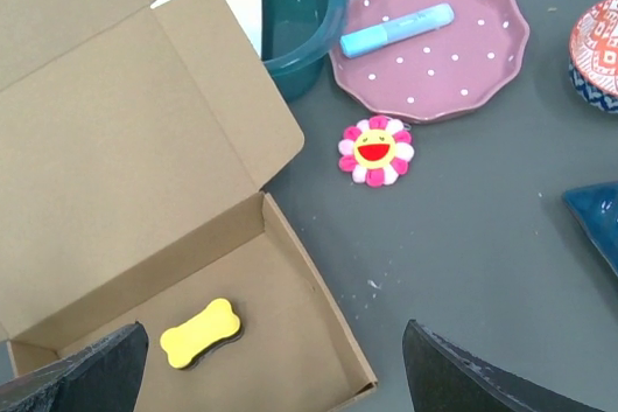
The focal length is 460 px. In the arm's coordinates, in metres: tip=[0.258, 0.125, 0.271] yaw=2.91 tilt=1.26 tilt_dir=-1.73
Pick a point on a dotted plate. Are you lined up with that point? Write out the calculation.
Dotted plate: pixel (437, 75)
Spot straight below the gripper: (336, 404)
Offset right in the image: about 0.113 m
Offset up in the image: about 0.319 m
Image right, in the arm's axes = (cos(yaw), sin(yaw)) = (cos(2.91), sin(2.91)) = (-0.973, 0.230)
Image up, in the arm's axes = (-sin(yaw), cos(yaw)) = (-0.230, -0.973)
Move = offset right * image right + offset up * image up = 0.113 * (-0.973, 0.230) + 0.319 * (-0.230, -0.973) = (-0.183, -0.284) m
Target = tip + move = (0.258, 0.125) + (-0.183, -0.284) = (0.075, -0.159) m
Length of the move = sqrt((-0.183)^2 + (-0.284)^2) = 0.338 m
Lined up (within 0.02 m)? 0.338 >= 0.02, so no
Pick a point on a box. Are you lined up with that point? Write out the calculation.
Box: pixel (95, 155)
Spot straight below the gripper: (336, 404)
Offset right in the image: about -0.189 m
Offset up in the image: about 0.195 m
Image right, in the arm's axes = (cos(yaw), sin(yaw)) = (cos(2.91), sin(2.91)) = (-0.973, 0.230)
Image up, in the arm's axes = (-sin(yaw), cos(yaw)) = (-0.230, -0.973)
Move = offset right * image right + offset up * image up = -0.189 * (-0.973, 0.230) + 0.195 * (-0.230, -0.973) = (0.139, -0.233) m
Target = tip + move = (0.258, 0.125) + (0.139, -0.233) = (0.397, -0.108) m
Length of the move = sqrt(0.139^2 + (-0.233)^2) = 0.271 m
Lined up (within 0.02 m)? 0.271 >= 0.02, so no
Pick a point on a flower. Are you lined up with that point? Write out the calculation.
Flower: pixel (374, 147)
Spot straight below the gripper: (336, 404)
Offset right in the image: about 0.044 m
Offset up in the image: about 0.235 m
Image right, in the arm's axes = (cos(yaw), sin(yaw)) = (cos(2.91), sin(2.91)) = (-0.973, 0.230)
Image up, in the arm's axes = (-sin(yaw), cos(yaw)) = (-0.230, -0.973)
Move = offset right * image right + offset up * image up = 0.044 * (-0.973, 0.230) + 0.235 * (-0.230, -0.973) = (-0.097, -0.219) m
Target = tip + move = (0.258, 0.125) + (-0.097, -0.219) = (0.161, -0.094) m
Length of the move = sqrt((-0.097)^2 + (-0.219)^2) = 0.240 m
Lined up (within 0.02 m)? 0.240 >= 0.02, so no
